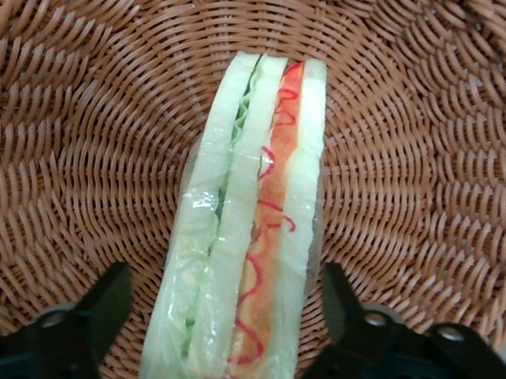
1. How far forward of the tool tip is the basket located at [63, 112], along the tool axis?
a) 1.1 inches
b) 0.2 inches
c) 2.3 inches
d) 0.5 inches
c)
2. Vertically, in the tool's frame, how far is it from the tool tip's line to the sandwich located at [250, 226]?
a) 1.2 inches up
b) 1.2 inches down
a)
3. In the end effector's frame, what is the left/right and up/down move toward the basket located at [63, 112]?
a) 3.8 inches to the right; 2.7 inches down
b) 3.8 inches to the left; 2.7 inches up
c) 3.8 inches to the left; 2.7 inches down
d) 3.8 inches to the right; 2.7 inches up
b)
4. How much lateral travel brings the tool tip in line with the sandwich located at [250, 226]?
0.4 inches to the right.
